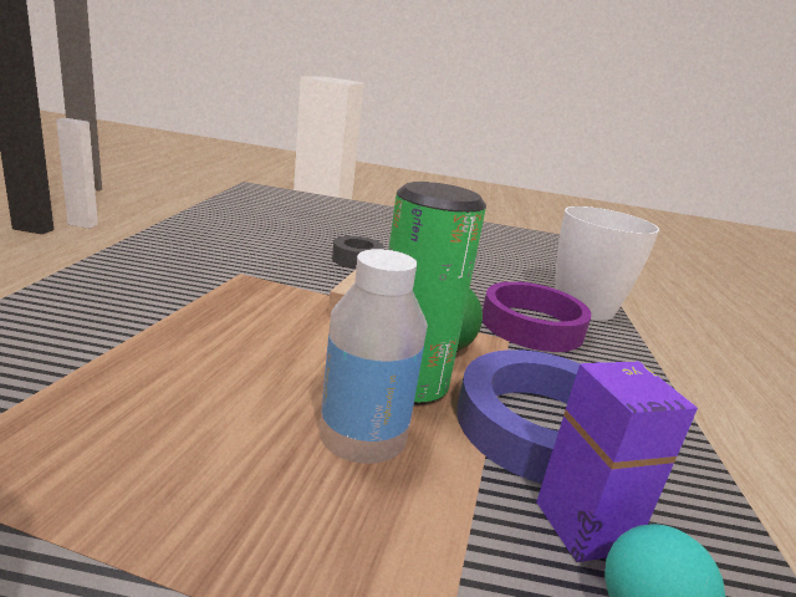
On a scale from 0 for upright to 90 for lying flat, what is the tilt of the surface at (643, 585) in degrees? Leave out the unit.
27
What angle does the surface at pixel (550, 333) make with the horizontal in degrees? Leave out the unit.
90
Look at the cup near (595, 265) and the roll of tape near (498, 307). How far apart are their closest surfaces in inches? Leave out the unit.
0.5
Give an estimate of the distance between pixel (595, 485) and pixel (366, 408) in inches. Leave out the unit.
4.5
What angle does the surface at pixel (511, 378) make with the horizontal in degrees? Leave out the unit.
90
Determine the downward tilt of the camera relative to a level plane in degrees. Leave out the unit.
23
